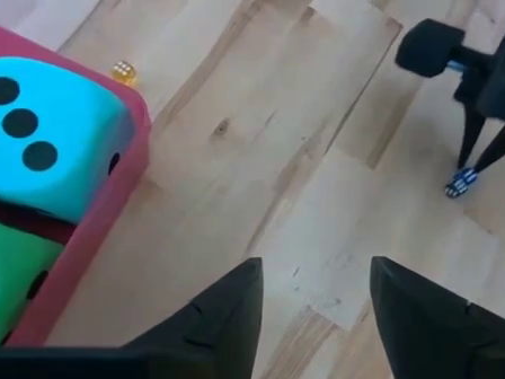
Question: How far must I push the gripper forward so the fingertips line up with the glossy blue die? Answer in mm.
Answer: 98 mm

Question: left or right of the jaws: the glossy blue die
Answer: left

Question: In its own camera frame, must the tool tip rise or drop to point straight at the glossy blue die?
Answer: up

